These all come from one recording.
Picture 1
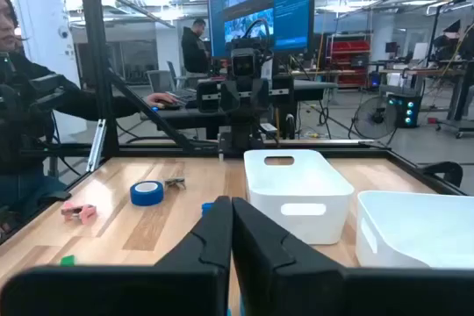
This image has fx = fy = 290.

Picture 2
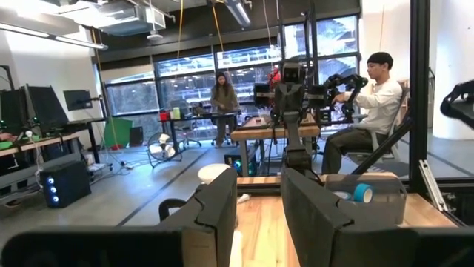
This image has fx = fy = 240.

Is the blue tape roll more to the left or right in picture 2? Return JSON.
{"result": "right"}
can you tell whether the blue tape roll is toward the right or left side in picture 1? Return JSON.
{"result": "left"}
